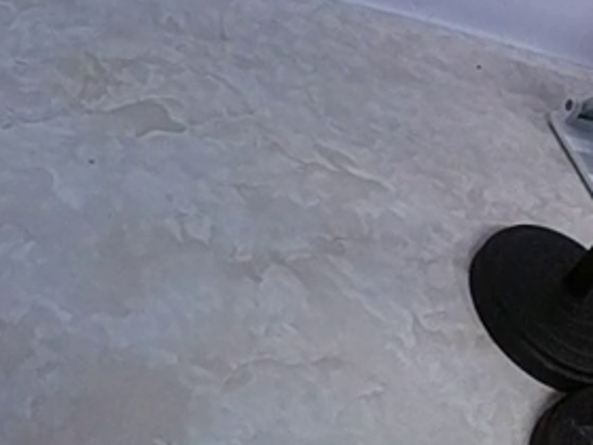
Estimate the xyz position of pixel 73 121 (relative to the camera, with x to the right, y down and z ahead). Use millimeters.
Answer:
(-116, -51, 374)

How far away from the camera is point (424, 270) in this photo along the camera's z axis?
0.40 metres

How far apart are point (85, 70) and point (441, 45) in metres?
0.31

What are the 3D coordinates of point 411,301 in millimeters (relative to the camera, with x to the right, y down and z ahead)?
(59, 41, 379)

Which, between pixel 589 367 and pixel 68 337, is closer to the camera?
pixel 68 337

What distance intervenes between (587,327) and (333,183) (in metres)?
0.17

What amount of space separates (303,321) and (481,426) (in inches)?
3.88

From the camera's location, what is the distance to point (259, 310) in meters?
0.34

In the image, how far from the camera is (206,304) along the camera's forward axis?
329 mm

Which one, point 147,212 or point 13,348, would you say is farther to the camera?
point 147,212

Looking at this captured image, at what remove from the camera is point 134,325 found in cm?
30.6

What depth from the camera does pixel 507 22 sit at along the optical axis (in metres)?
0.68

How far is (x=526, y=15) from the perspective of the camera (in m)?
0.68

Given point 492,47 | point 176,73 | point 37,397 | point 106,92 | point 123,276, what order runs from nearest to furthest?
point 37,397 → point 123,276 → point 106,92 → point 176,73 → point 492,47

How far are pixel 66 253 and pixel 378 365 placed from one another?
14.9 centimetres

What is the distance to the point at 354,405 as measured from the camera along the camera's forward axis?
12.67 inches

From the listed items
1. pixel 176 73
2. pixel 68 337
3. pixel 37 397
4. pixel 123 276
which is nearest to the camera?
pixel 37 397

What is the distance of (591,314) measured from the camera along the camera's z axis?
0.40m

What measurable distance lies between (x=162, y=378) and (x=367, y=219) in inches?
6.38

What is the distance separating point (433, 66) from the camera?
0.57 metres

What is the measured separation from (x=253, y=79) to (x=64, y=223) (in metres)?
0.18

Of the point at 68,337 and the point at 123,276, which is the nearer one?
the point at 68,337

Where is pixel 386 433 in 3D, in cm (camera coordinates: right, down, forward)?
(4.0, 9.2, 31.7)
